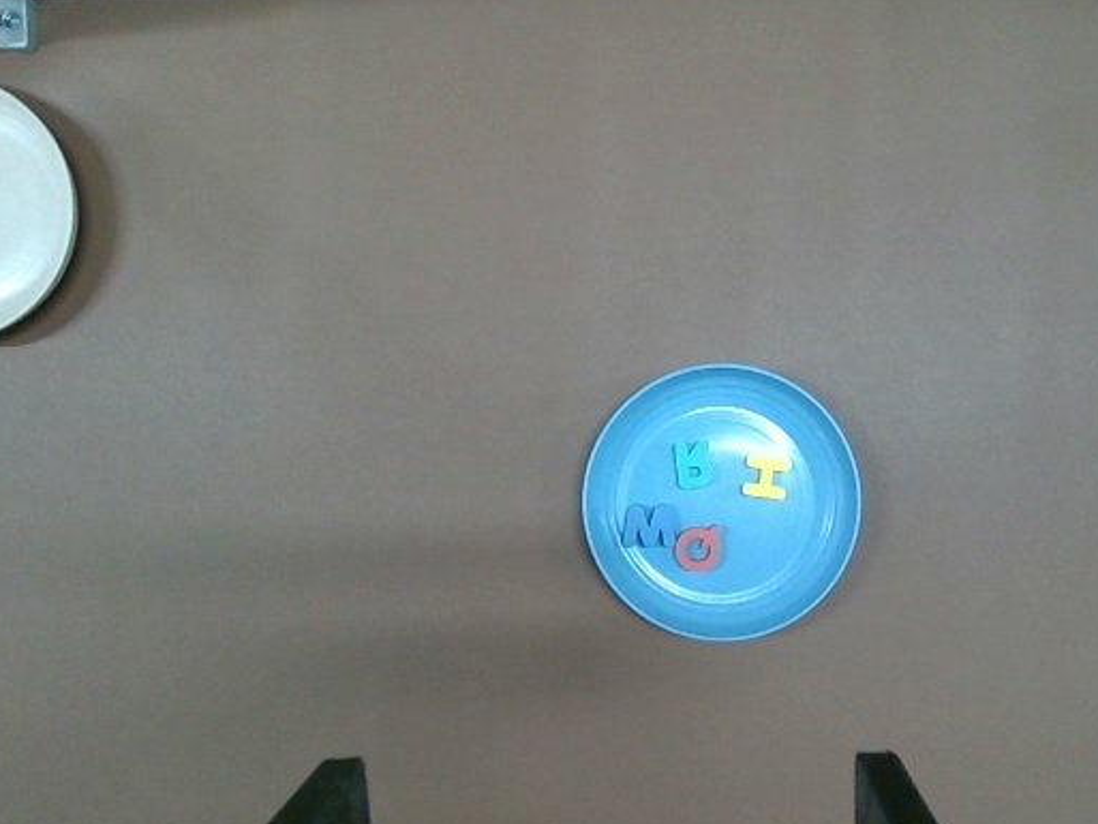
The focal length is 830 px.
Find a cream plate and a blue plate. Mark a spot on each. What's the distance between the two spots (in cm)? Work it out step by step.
Cream plate: pixel (13, 204), depth ≈ 63.3 cm
Blue plate: pixel (803, 568), depth ≈ 60.0 cm
Offset across the image ≈ 66.3 cm
Depth offset = 63.3 - 60.0 = 3.3 cm
Distance = √(offset across the image² + depth offset²) = √(66.3² + 3.3²) = 66.4 cm
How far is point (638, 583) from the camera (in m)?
0.605
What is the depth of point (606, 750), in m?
0.620
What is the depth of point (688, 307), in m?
0.613
